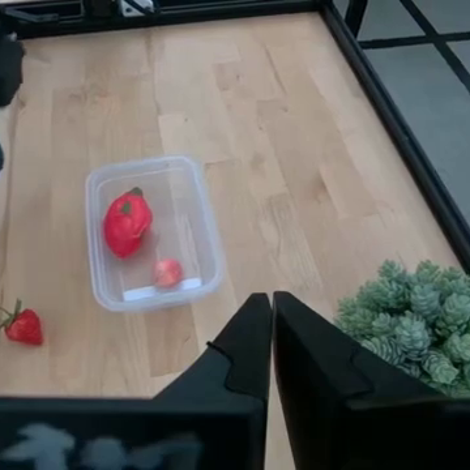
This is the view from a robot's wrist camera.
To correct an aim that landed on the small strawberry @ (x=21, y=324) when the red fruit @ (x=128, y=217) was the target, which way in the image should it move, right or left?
right

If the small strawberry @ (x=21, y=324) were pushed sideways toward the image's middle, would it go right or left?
right

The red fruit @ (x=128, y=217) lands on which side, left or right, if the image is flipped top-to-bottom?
left

